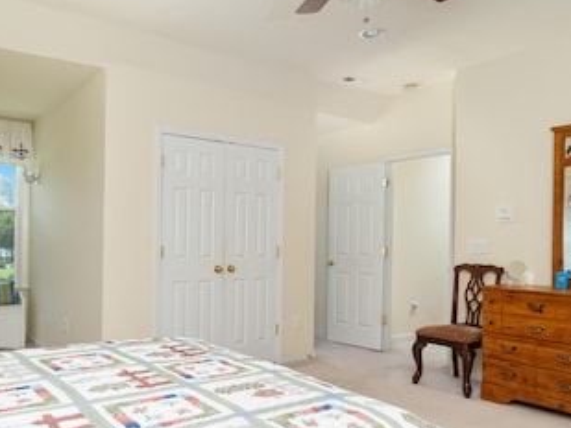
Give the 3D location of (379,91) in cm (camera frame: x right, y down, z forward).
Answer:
(97, -128, 556)

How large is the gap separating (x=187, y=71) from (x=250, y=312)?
2152 millimetres

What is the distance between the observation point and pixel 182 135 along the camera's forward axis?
4236 mm

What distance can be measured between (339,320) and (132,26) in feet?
12.8

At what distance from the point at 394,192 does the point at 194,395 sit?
4572 millimetres

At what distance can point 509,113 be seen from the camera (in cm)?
439

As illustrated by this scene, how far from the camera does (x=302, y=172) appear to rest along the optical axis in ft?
16.5

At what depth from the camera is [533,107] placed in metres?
4.25

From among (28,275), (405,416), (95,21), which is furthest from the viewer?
(28,275)

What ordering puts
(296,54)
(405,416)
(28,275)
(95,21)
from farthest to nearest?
(28,275) > (296,54) > (95,21) > (405,416)

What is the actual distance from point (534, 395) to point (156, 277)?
2.90 metres

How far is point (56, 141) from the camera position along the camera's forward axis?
5.01 metres

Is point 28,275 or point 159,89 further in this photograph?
point 28,275

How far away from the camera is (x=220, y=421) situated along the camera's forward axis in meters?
1.30

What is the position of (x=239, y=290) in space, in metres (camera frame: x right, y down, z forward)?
(-0.42, 0.69, 4.50)

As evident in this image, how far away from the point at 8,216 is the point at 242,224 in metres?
2.98

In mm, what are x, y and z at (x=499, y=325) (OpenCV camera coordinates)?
(1560, 830, 3802)

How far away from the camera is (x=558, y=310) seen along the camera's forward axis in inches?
138

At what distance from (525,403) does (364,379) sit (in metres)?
1.23

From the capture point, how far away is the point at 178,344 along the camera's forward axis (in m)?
2.31

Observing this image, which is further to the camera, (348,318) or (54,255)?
(348,318)

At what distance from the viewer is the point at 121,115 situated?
13.0 ft
